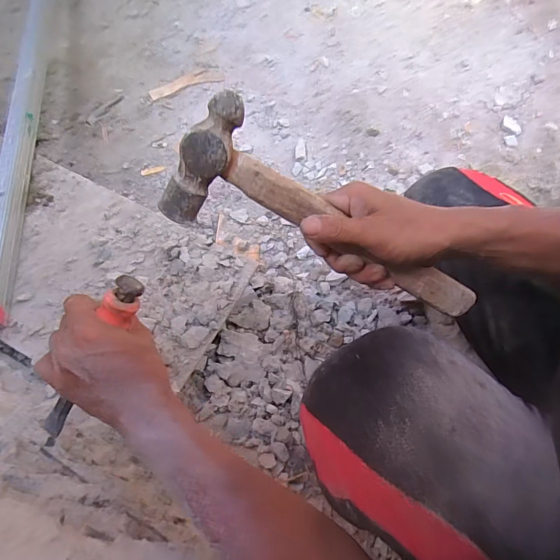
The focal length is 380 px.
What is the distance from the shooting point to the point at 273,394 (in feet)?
1.944

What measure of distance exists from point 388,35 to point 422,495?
3.383ft

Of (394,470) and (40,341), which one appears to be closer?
(394,470)

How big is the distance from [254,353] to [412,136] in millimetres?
601

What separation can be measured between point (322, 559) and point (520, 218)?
306 mm

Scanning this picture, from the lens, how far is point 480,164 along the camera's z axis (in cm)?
82.9

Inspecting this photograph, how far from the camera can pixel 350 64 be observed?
0.912 meters

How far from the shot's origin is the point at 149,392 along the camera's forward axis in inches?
12.72

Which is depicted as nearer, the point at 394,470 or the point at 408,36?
the point at 394,470

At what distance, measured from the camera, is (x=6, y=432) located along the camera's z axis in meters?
0.374

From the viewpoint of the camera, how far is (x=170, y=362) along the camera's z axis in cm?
54.7

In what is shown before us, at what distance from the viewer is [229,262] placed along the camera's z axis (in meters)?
0.619

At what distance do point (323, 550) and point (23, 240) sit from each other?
63.6 cm

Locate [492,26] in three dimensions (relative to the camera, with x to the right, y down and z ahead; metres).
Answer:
(0.518, -0.617, 0.934)

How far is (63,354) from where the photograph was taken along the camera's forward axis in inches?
12.40

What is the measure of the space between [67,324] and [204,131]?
200mm

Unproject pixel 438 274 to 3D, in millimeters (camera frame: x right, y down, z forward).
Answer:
(145, -5, 351)

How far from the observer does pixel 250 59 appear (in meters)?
0.937

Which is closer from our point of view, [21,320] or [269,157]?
[21,320]

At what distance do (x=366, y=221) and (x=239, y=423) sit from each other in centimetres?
39.9

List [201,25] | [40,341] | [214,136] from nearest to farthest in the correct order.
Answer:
[214,136] < [40,341] < [201,25]

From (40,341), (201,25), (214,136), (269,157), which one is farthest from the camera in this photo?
(201,25)

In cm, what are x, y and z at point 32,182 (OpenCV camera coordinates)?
(-44.3, -17.5, 68.5)
